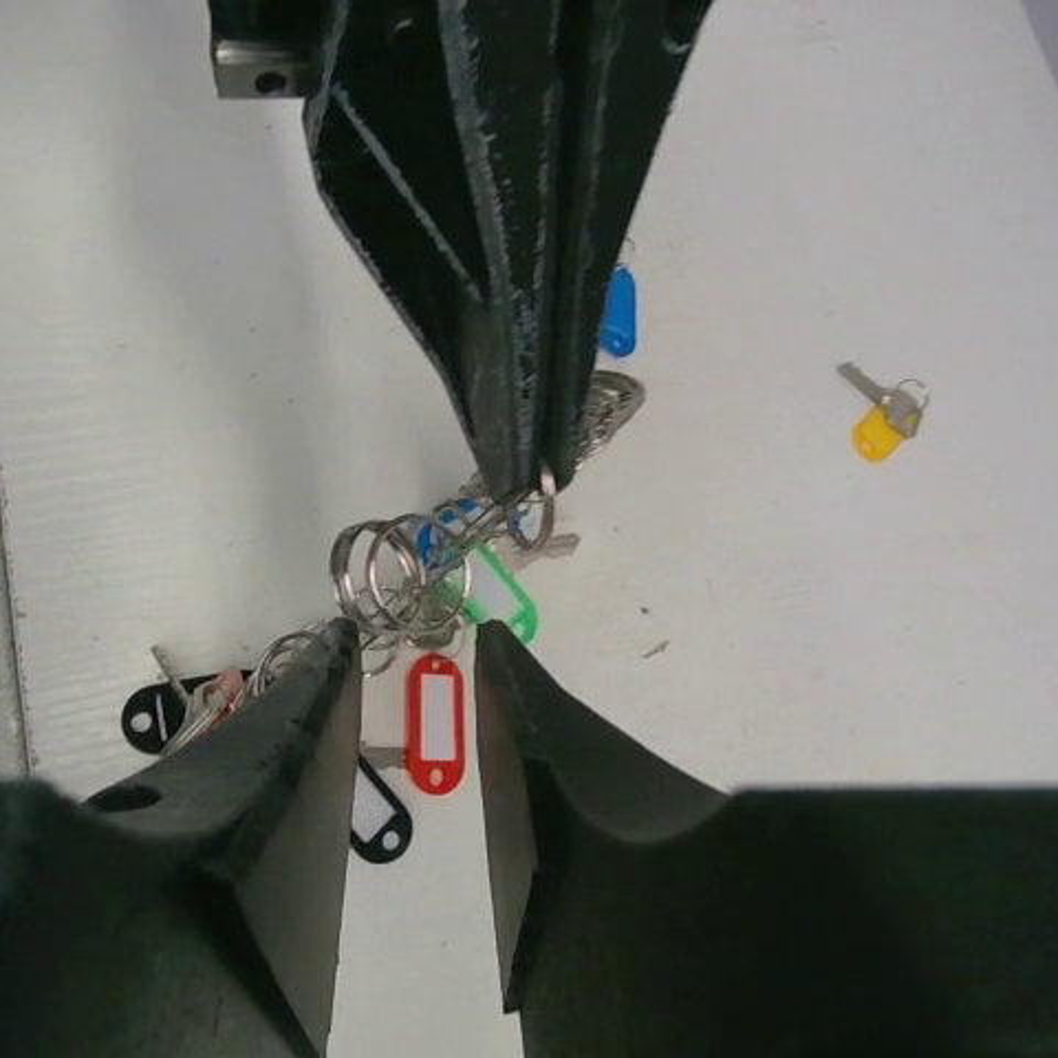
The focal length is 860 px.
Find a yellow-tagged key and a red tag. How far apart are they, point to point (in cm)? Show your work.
Yellow-tagged key: pixel (895, 413), depth: about 43.4 cm
Red tag: pixel (435, 750), depth: about 30.1 cm
Offset across the image: about 27.3 cm
Depth offset = 43.4 - 30.1 = 13.3 cm
Total distance = sqrt(offset across the image^2 + depth offset^2) = sqrt(27.3^2 + 13.3^2) = 30.4 cm
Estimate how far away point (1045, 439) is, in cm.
48.1
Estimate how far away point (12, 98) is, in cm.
31.1
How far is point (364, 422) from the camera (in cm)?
32.7
